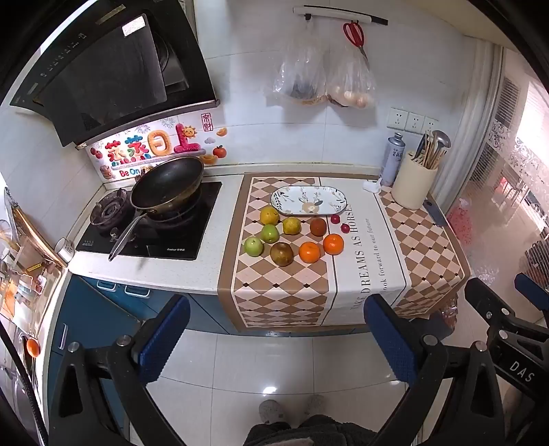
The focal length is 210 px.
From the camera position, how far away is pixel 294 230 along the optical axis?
660 millimetres

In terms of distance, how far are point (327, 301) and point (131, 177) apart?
1.128 metres

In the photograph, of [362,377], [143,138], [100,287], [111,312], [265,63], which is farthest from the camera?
[362,377]

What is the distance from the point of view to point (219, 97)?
65.6cm

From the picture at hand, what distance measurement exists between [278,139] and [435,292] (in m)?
0.852

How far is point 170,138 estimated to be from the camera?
781mm

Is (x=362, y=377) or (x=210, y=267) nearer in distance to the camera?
(x=210, y=267)

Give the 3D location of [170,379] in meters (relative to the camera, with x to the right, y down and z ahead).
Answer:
(-0.667, 0.923, 0.961)

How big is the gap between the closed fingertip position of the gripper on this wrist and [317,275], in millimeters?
475

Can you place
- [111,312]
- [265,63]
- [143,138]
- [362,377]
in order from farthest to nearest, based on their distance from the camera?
1. [362,377]
2. [111,312]
3. [143,138]
4. [265,63]

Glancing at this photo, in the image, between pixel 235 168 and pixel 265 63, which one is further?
pixel 235 168

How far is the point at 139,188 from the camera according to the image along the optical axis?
2.278 ft

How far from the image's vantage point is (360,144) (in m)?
0.796

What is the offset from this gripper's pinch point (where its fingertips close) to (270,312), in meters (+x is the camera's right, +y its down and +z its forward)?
(-0.019, 0.219, 0.511)

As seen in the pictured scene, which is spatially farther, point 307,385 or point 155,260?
point 307,385

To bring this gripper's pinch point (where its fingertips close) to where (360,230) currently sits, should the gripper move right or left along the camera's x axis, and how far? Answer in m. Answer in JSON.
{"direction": "right", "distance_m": 0.289}

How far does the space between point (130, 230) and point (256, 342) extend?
3.185ft

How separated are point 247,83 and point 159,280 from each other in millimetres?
744

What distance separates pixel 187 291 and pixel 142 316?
2.592 ft

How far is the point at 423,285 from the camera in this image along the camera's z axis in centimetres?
53.7

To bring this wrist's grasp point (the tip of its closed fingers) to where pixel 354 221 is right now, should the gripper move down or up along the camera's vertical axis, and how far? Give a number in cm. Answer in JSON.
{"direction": "up", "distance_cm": 7.5}

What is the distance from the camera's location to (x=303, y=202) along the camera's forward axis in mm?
771

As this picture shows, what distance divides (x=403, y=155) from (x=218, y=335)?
1.408 metres

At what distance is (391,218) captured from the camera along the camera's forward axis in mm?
715

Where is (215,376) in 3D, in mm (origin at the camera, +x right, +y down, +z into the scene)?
(-360, 858, 1004)

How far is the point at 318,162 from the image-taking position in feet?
2.903

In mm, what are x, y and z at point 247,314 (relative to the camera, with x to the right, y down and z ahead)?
(-95, 270, 658)
